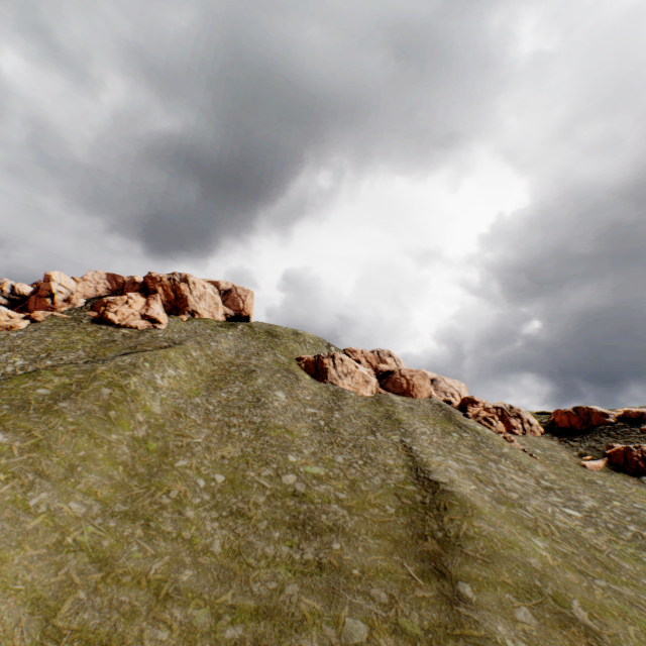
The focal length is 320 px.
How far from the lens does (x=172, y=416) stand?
106 feet

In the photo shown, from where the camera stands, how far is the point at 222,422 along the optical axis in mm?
34781

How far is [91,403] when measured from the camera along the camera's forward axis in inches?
1115

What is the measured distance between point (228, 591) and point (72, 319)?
61.5m

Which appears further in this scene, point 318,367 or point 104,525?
point 318,367

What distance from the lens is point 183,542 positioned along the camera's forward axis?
19.3 metres

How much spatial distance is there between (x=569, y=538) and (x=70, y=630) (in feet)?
100

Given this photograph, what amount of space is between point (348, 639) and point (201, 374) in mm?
36804

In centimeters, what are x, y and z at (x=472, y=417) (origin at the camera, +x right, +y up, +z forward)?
(2257, -1421, 4862)

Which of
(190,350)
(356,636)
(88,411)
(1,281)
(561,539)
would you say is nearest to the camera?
(356,636)

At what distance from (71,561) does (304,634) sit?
1199cm

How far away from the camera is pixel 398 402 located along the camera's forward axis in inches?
2009

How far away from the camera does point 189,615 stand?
1508cm

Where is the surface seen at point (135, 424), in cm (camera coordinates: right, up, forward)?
(-1660, -899, 2864)

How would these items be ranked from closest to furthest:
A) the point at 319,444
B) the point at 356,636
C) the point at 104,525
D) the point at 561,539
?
the point at 356,636 → the point at 104,525 → the point at 561,539 → the point at 319,444

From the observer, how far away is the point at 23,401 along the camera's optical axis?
2556 cm

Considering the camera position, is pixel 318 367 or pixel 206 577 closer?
pixel 206 577

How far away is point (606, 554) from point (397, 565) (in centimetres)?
1600

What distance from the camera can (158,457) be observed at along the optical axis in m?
26.5

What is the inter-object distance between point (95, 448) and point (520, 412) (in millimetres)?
57501

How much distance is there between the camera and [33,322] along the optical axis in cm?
5603

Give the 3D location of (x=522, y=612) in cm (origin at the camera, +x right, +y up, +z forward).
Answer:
(1014, -1470, 1642)

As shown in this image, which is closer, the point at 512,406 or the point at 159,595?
the point at 159,595
